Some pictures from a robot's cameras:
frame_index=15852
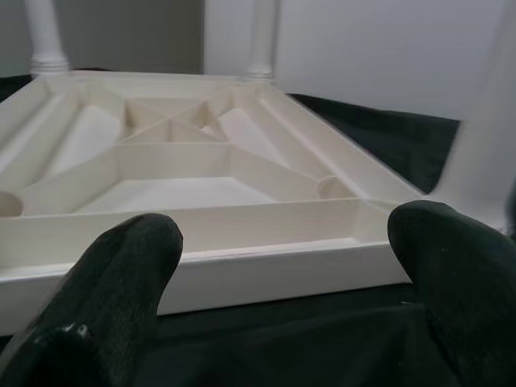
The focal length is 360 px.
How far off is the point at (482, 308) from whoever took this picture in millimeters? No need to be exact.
66 millimetres
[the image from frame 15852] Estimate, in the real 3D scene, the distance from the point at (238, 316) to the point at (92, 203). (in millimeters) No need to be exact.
137 millimetres
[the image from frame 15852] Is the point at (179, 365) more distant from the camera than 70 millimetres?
yes
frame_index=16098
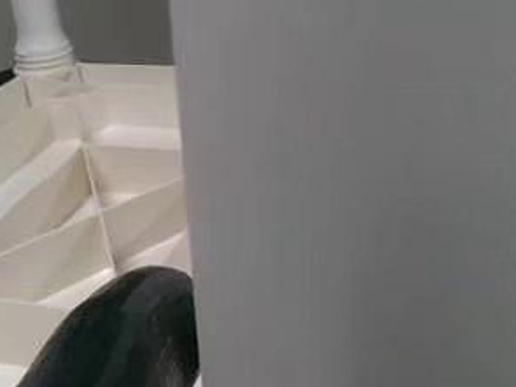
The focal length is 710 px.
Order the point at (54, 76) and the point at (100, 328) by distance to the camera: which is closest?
the point at (100, 328)
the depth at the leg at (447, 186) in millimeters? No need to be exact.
53 millimetres
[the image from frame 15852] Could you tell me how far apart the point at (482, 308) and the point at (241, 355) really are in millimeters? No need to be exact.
131 millimetres
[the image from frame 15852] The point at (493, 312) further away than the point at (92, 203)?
no
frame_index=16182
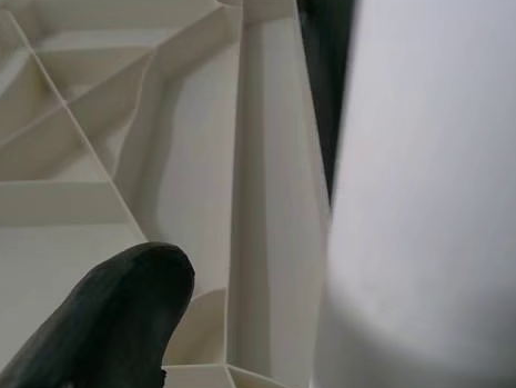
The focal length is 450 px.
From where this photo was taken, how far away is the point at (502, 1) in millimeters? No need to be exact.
70 millimetres
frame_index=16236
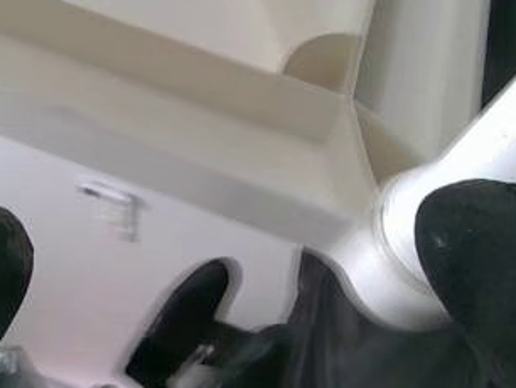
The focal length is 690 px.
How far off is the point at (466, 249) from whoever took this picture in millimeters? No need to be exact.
96 millimetres
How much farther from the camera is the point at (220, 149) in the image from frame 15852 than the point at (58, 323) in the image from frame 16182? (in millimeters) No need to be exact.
232 millimetres
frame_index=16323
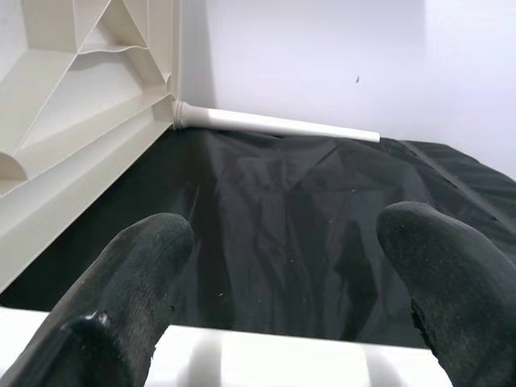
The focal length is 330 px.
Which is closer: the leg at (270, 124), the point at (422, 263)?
the point at (422, 263)
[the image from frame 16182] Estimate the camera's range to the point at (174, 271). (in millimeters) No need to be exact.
90 millimetres
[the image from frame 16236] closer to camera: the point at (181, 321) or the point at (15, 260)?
the point at (15, 260)
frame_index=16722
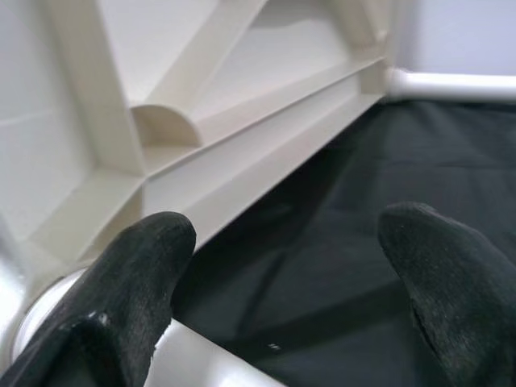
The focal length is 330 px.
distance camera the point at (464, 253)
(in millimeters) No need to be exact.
66 millimetres
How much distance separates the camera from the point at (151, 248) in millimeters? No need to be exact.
74 millimetres
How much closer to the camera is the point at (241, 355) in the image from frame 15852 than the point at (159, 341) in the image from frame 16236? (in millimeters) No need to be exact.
138 millimetres
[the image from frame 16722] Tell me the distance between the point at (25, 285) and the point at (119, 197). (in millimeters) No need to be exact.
41 millimetres
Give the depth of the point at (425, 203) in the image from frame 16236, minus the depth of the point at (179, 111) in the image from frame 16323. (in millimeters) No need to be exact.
-534 millimetres
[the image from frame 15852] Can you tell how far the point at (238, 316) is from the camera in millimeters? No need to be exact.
188 millimetres
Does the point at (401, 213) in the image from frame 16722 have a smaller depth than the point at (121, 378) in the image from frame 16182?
no
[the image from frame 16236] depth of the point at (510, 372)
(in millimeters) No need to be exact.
86 millimetres
